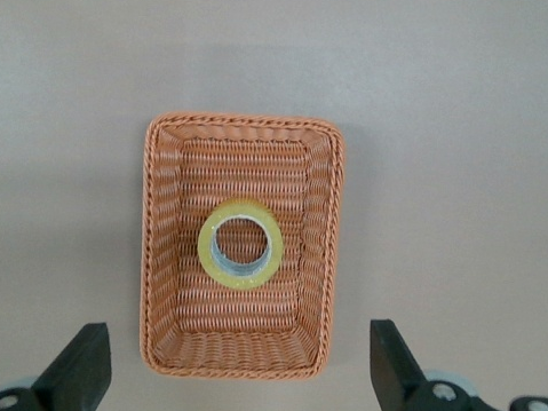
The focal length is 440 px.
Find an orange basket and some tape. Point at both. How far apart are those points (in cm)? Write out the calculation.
Orange basket: pixel (204, 329), depth ≈ 62.5 cm
Tape: pixel (235, 275), depth ≈ 58.3 cm
Difference across the image ≈ 9.9 cm
Depth difference = 62.5 - 58.3 = 4.2 cm
Total distance = √(difference across the image² + depth difference²) = √(9.9² + 4.2²) = 10.8 cm
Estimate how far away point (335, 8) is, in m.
0.581
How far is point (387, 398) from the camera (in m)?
0.126
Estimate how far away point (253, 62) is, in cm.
58.8
